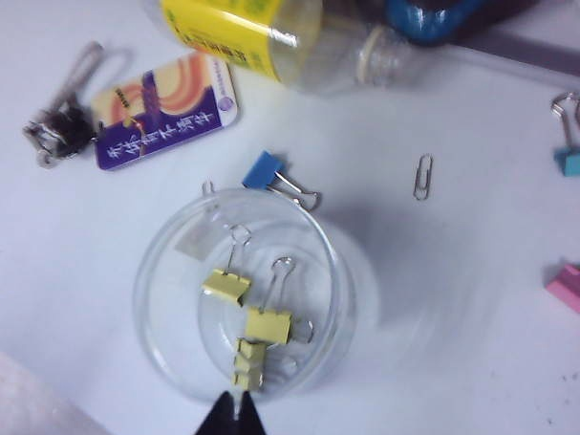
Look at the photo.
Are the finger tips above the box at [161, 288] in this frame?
No.
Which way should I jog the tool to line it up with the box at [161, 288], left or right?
Left, no doubt.
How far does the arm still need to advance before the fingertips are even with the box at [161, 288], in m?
The box at [161, 288]: 0.154 m.
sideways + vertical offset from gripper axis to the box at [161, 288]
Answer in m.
It's 0.071 m to the left and 0.097 m down.
